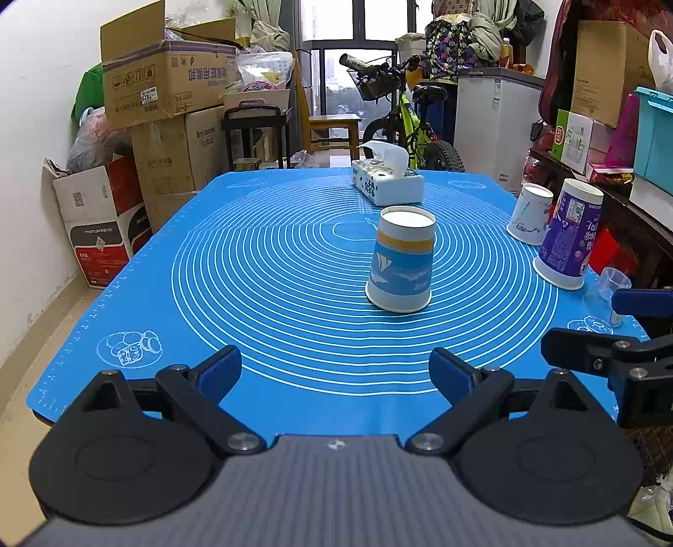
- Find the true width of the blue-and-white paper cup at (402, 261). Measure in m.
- About 0.054 meters across.
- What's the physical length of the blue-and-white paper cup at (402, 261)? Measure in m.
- Estimated 0.099 meters.
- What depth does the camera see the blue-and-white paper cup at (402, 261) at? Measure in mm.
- Roughly 265 millimeters.
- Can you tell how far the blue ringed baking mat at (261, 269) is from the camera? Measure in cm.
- 35.1 centimeters or so.
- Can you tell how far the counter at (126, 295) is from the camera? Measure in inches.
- 12.2 inches.
